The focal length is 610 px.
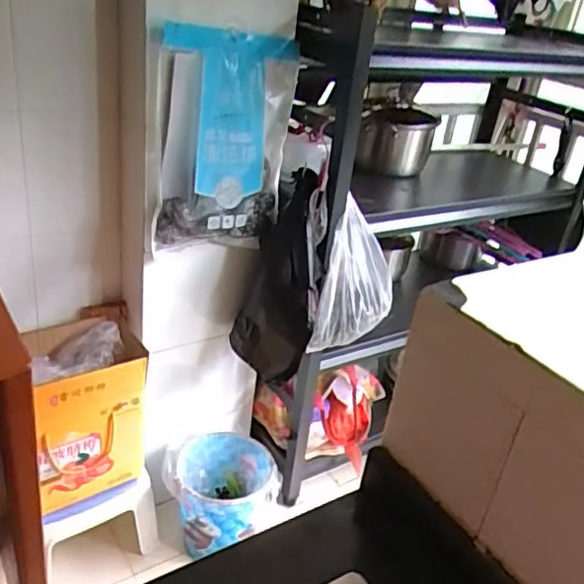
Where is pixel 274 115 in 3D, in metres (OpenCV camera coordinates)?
(-0.037, -0.381, 1.326)

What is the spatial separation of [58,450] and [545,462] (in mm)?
954

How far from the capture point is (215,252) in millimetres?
1280

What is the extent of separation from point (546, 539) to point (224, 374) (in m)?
1.060

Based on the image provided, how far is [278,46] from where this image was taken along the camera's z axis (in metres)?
1.325

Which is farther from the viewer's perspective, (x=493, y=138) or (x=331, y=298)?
(x=493, y=138)

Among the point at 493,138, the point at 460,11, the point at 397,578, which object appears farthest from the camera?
the point at 493,138

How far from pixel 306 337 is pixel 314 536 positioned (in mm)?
663

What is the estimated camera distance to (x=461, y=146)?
2.077 meters

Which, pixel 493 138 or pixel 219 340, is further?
pixel 493 138

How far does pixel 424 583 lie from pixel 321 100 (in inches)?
56.40

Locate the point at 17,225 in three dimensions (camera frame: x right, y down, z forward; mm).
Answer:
(-562, -136, 1253)

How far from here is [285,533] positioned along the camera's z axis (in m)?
0.624

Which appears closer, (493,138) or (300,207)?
(300,207)

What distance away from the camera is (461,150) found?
2078mm

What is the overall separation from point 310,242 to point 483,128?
114.9cm

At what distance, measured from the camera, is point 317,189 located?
125.7 cm

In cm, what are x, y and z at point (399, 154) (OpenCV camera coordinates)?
(27.3, -35.2, 156.5)

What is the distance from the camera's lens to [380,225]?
52.83 inches

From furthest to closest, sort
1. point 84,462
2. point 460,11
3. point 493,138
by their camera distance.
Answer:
point 493,138 > point 460,11 > point 84,462

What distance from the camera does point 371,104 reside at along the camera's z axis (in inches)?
69.37

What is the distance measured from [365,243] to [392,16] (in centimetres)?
94.7

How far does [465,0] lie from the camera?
1.828 m
